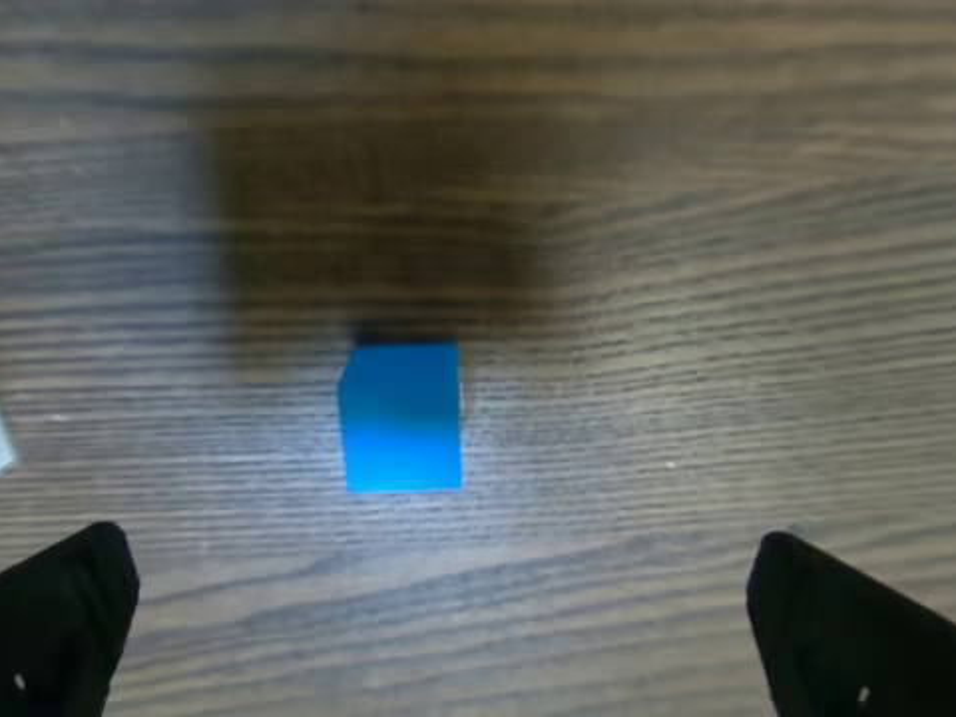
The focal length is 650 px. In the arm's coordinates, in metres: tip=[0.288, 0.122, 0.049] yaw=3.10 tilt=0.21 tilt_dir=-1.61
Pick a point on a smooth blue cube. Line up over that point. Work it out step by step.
Smooth blue cube: pixel (399, 381)
Spot straight below the gripper: (443, 451)
Offset right in the picture ≈ -0.010 m
Offset up in the picture ≈ 0.015 m
Picture right, in the arm's axes = (cos(yaw), sin(yaw)) = (cos(3.10), sin(3.10)) = (-0.999, 0.042)
Picture up, in the arm's axes = (-sin(yaw), cos(yaw)) = (-0.042, -0.999)
Move = offset right * picture right + offset up * picture up = -0.010 * (-0.999, 0.042) + 0.015 * (-0.042, -0.999) = (0.009, -0.015) m
Target = tip + move = (0.288, 0.122) + (0.009, -0.015) = (0.297, 0.107) m
Length of the move = sqrt(0.009^2 + (-0.015)^2) = 0.017 m
Lined up before the move (within 0.02 m)? 0.017 < 0.02, so yes
